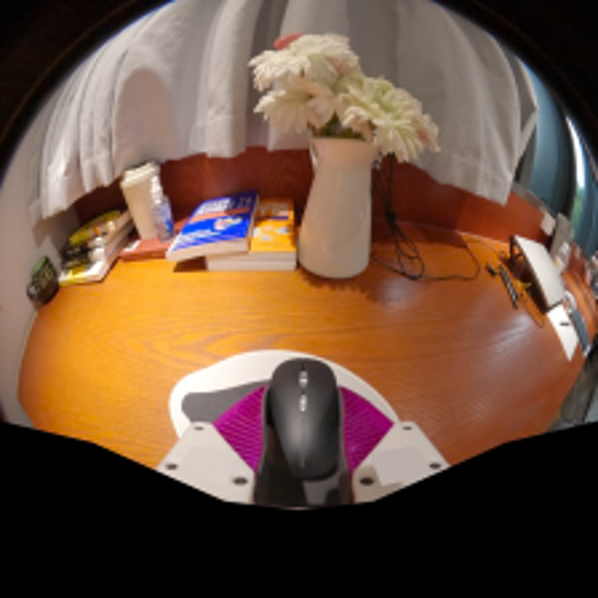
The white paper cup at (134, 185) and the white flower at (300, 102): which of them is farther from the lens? It's the white paper cup.
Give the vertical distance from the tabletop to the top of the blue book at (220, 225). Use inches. Its top is 2.4in up.
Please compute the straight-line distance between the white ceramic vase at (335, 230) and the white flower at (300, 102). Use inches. That's roughly 7.5in.
